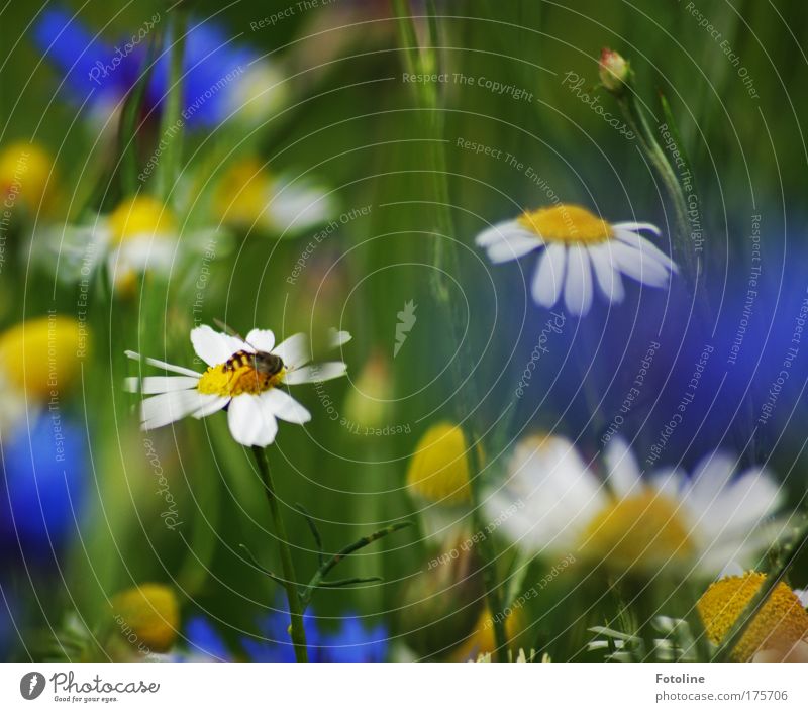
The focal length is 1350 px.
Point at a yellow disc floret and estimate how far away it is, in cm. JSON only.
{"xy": [638, 534], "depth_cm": 15.2}
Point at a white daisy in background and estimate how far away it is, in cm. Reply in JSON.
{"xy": [634, 509], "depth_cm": 15.2}
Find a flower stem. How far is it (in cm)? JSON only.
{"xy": [285, 558], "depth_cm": 15.1}
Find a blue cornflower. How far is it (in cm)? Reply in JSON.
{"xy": [126, 62], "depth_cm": 15.2}
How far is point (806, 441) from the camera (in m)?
0.153
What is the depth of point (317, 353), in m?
0.152
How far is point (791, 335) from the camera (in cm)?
15.3
